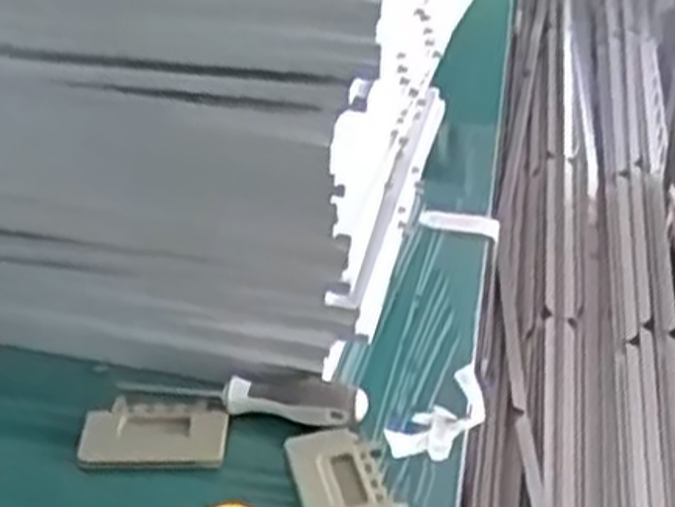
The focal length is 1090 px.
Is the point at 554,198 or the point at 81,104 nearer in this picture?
the point at 81,104

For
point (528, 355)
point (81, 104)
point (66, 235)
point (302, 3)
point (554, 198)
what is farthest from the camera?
point (554, 198)

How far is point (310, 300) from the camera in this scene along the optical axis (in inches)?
25.76

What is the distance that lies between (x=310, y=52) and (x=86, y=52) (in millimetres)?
115

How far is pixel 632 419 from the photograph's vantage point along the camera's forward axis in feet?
2.982

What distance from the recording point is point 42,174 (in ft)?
2.117

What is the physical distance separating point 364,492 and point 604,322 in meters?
0.420

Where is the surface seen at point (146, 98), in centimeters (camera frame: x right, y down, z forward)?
(-9.7, -7.8, 57.0)

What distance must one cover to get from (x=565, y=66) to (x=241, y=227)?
2.971 feet

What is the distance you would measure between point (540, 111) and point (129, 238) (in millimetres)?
779

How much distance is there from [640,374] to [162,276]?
0.472 meters

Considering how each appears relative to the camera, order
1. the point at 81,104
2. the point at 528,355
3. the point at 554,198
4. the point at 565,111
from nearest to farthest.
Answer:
1. the point at 81,104
2. the point at 528,355
3. the point at 554,198
4. the point at 565,111

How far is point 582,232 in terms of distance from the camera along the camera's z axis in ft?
3.528

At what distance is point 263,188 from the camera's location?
0.594 metres

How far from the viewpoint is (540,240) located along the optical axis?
1.102 meters

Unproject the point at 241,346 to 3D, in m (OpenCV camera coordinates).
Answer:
(-0.060, 0.058, 0.687)

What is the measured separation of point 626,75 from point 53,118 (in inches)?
38.26

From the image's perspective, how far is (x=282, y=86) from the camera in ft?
1.779

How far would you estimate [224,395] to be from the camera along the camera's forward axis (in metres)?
0.680

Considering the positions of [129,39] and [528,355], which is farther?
[528,355]

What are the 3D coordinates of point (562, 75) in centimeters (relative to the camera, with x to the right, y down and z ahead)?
(29.2, -23.0, 143.0)

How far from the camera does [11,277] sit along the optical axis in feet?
2.305
